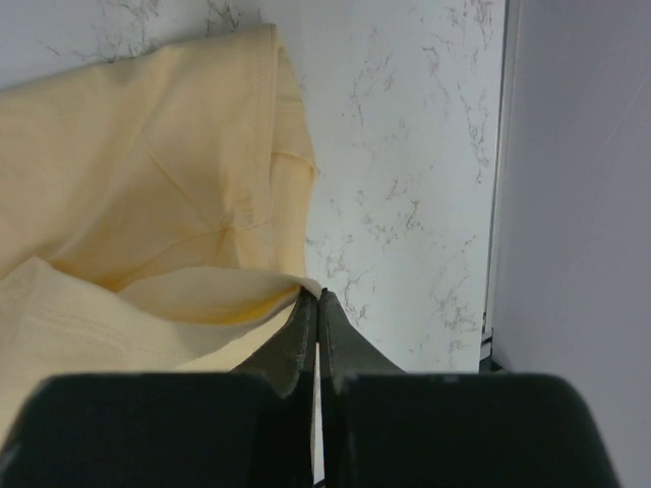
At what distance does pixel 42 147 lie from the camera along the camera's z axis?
18.8 centimetres

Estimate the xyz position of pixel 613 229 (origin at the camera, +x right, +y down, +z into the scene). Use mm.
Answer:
(254, -14, 344)

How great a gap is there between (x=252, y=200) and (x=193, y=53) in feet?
0.271

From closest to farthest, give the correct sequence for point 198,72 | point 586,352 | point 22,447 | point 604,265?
point 22,447
point 198,72
point 604,265
point 586,352

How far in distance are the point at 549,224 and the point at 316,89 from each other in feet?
0.937

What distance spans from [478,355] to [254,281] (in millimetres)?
360

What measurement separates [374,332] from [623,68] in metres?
0.283

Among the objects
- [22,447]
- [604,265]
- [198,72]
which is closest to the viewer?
[22,447]

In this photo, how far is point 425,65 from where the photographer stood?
277 millimetres

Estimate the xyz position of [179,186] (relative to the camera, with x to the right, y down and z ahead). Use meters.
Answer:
(-0.078, -0.032, 0.215)

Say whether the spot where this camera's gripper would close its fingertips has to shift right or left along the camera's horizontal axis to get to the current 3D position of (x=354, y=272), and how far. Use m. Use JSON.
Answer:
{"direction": "right", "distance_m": 0.026}

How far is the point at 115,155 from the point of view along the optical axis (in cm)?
19.9

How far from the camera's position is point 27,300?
0.198m

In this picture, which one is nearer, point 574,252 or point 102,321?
point 102,321

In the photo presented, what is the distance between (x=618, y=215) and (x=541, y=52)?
157 millimetres

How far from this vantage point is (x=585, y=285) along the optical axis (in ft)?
1.266

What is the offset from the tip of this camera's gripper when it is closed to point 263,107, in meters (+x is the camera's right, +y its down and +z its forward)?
(-0.029, -0.092, 0.057)

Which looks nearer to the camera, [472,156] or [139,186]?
[139,186]

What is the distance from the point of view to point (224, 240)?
24.0cm

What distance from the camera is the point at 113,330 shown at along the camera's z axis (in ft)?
0.669

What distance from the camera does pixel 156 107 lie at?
195 mm

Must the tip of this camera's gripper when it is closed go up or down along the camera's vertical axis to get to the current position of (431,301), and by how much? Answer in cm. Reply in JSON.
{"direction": "down", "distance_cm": 3.1}

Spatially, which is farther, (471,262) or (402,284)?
(471,262)

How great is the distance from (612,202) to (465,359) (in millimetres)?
207

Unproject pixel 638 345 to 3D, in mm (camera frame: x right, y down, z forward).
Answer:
(288, 92, 360)

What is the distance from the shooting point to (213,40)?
0.631 feet

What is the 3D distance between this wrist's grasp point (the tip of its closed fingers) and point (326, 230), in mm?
139
